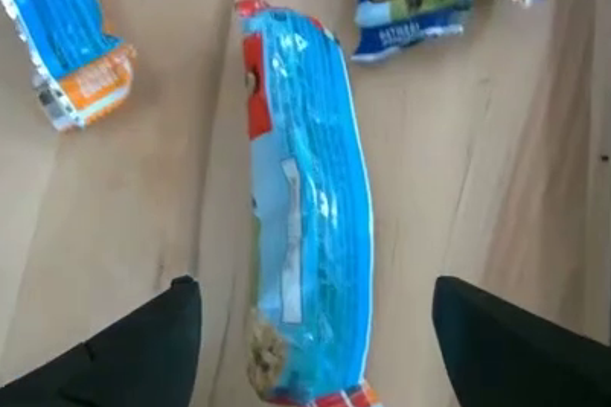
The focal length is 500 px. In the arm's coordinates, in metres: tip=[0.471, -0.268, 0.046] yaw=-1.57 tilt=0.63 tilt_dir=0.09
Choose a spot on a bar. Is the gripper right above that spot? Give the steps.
Bar: pixel (308, 223)
Spot straight below the gripper: (326, 312)
Offset right in the picture ≈ -0.005 m
Offset up in the picture ≈ 0.024 m
Picture right, in the arm's axes = (cos(yaw), sin(yaw)) = (cos(-1.57), sin(-1.57)) = (0.001, -1.000)
Picture up, in the arm's axes = (-sin(yaw), cos(yaw)) = (1.000, 0.001)
Move = offset right × picture right + offset up × picture up = -0.005 × (0.001, -1.000) + 0.024 × (1.000, 0.001) = (0.024, 0.005) m
Goal = tip + move = (0.471, -0.268) + (0.024, 0.005) = (0.495, -0.263) m
Length of the move = √(0.024² + 0.005²) = 0.025 m
Lined up (within 0.02 m)? 0.025 ≥ 0.02, so no
